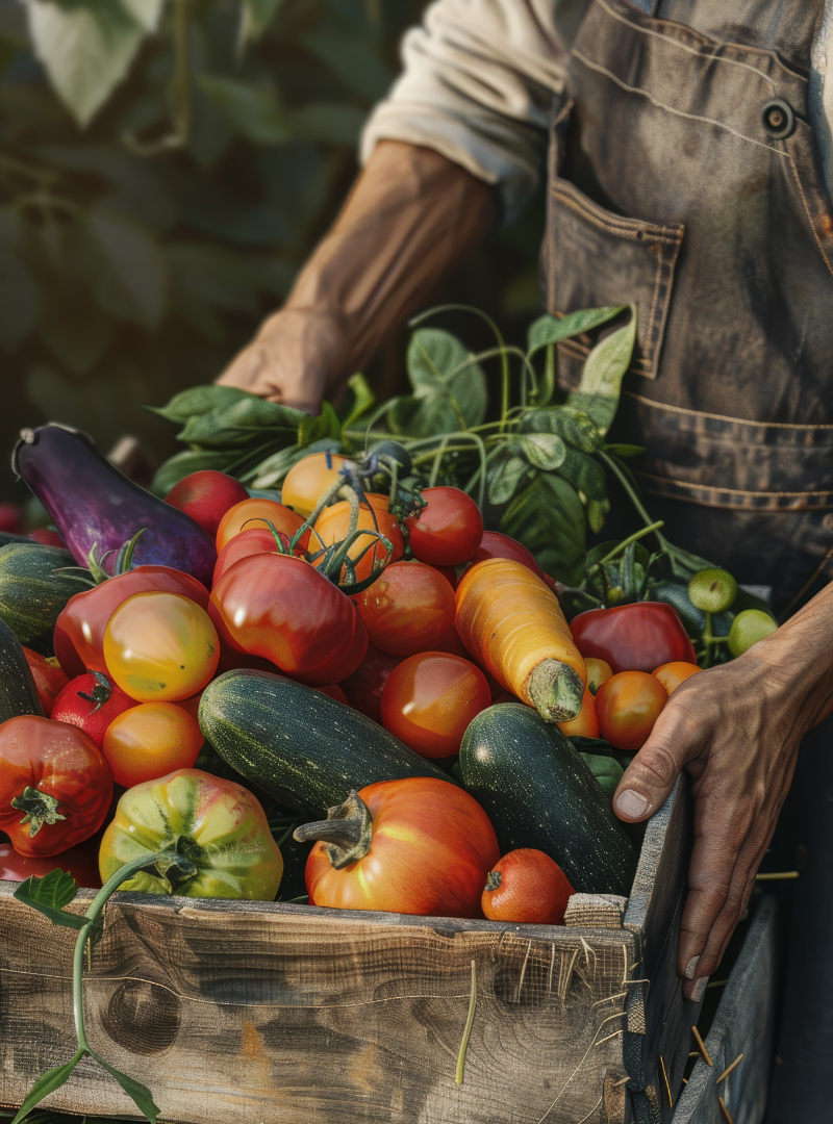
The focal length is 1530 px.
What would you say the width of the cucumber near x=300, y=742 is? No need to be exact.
0.06 meters.
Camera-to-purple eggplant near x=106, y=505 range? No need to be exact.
0.90 meters.
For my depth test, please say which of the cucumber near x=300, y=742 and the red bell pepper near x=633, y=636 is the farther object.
The red bell pepper.
